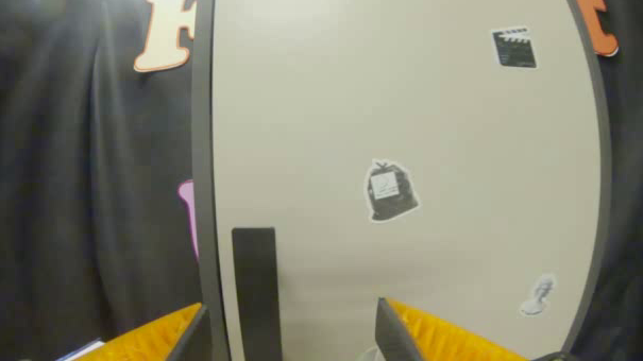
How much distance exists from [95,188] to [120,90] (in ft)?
1.049

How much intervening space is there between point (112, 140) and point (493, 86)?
901mm

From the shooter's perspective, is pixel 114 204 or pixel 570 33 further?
pixel 114 204

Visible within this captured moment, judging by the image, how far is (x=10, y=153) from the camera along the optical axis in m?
0.557

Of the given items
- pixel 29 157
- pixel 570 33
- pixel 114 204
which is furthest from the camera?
pixel 114 204

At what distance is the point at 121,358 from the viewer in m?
0.085

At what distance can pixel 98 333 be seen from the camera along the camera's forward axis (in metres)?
0.782

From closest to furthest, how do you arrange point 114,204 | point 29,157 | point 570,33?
point 570,33 < point 29,157 < point 114,204

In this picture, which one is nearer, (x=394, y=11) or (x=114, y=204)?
(x=394, y=11)

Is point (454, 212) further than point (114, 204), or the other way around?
point (114, 204)

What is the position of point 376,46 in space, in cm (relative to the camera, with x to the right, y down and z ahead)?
(4.5, -12.0, 25.2)

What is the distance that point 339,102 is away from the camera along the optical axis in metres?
0.256

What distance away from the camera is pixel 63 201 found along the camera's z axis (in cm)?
73.1

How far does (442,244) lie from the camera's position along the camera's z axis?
262 millimetres

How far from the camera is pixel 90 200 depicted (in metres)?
0.825

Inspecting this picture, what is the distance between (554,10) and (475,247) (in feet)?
0.895

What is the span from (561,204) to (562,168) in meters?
0.036

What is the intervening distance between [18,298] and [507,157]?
0.968 m

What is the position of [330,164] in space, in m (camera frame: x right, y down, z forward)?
(0.006, -0.014, 0.259)

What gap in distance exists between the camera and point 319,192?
0.854 feet

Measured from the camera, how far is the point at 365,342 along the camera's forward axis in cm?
27.1

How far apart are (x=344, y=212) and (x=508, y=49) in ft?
0.698

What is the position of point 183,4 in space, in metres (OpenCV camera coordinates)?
(-0.356, -0.532, 0.755)
